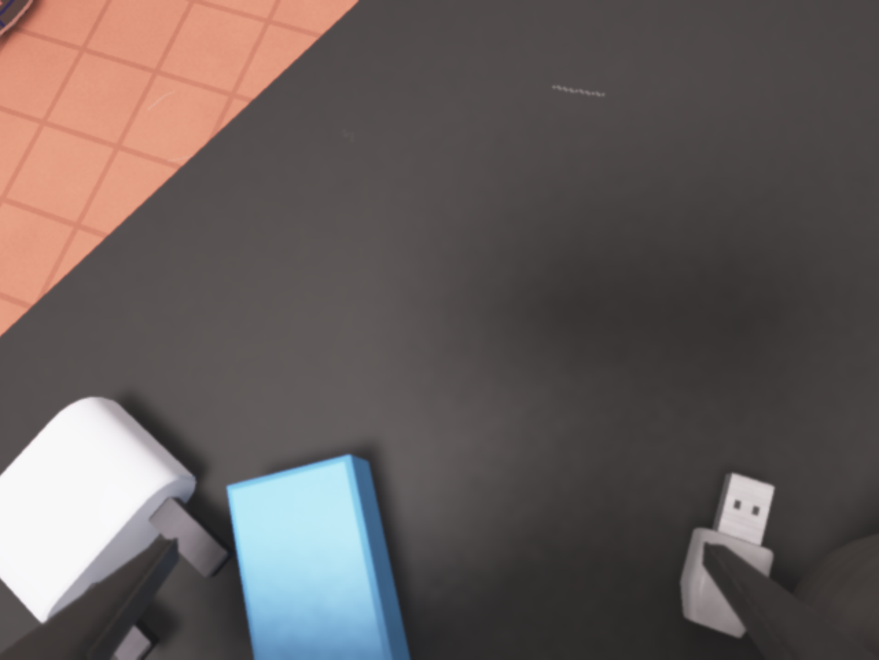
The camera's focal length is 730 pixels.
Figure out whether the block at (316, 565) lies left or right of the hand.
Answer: left
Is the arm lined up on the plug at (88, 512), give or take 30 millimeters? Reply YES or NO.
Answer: NO
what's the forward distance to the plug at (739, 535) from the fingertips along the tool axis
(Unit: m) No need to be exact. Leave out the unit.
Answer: 0.01
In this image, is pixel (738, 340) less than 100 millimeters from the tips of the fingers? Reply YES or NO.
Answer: YES
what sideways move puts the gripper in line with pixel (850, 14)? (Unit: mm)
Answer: 98 to the right
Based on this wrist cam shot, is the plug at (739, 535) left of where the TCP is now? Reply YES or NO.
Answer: NO
